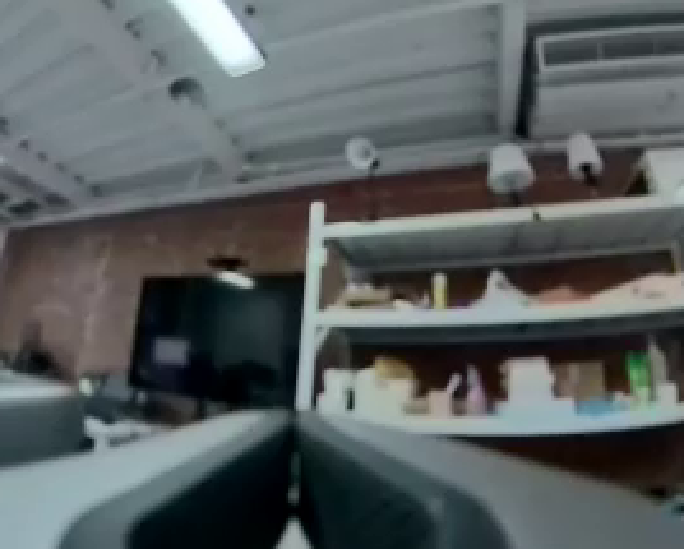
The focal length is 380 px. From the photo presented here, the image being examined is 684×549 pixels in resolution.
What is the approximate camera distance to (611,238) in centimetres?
172.4

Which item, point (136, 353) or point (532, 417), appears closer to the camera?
point (532, 417)

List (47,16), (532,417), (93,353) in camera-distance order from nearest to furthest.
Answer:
(532,417) < (47,16) < (93,353)

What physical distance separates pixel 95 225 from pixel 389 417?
3.271 metres

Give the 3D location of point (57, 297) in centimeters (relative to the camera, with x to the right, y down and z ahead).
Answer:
(-270.7, 28.6, 310.3)

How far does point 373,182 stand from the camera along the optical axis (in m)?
2.497

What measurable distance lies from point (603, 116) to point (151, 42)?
259.9 centimetres

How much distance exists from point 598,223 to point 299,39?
1.574m

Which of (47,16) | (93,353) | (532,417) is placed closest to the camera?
(532,417)

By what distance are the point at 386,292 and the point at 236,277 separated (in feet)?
2.717

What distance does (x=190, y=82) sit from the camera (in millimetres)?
1636

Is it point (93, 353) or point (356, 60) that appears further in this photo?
point (93, 353)

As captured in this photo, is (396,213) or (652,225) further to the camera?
(396,213)

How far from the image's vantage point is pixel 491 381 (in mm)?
1918

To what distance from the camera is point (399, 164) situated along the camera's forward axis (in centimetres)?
239.8

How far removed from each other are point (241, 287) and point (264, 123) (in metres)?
1.251

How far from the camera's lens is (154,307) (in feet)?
7.033

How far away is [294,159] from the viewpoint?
260.1 centimetres

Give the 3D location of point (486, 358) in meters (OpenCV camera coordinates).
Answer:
(0.748, 0.442, 1.962)

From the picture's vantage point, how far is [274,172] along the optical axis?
2641 millimetres

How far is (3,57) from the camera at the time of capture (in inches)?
66.32

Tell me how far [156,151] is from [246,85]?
1.195 m

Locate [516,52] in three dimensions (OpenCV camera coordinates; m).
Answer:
(0.886, -1.058, 1.634)
